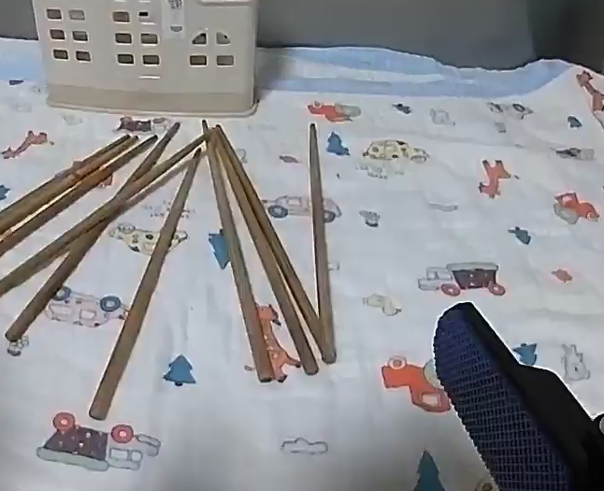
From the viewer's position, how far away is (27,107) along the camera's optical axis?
0.472m

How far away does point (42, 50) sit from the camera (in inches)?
17.41

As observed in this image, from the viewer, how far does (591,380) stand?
0.307 m

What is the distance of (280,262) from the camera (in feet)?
1.172

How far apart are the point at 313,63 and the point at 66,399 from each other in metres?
0.415

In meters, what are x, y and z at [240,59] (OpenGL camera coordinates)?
(-0.048, 0.152, -0.452)

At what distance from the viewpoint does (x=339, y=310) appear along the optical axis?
337 mm

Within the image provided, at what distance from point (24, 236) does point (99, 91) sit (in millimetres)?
171

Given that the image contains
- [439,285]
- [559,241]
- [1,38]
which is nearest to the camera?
[439,285]

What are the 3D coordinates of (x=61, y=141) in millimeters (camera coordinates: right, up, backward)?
(-196, 82, -435)

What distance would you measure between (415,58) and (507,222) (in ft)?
0.843

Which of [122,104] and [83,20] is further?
[122,104]

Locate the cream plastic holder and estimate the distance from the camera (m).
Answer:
(146, 35), 0.428 m

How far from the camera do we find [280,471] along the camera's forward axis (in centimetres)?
25.9

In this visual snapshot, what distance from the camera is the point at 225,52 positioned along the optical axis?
445 mm

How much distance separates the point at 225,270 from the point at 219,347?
0.191 ft

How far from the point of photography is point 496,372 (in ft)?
0.307

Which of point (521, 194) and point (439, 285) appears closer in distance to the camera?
point (439, 285)
